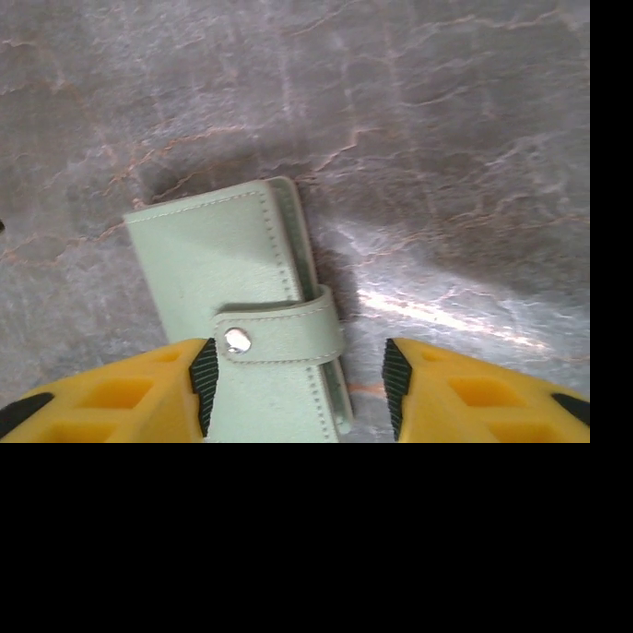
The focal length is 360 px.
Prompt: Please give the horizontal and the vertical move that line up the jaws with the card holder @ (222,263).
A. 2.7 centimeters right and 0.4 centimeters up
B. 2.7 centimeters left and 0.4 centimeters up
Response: B.

